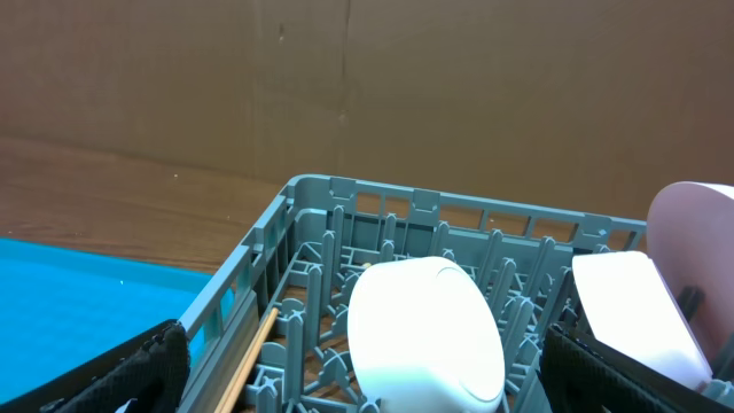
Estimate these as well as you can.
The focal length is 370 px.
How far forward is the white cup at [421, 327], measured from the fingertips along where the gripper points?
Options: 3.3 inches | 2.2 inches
3.3 inches
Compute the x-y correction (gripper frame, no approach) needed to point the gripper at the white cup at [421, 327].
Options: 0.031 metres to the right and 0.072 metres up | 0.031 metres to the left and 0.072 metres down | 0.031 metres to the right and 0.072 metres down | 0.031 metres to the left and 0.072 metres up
0.031 metres to the right and 0.072 metres down
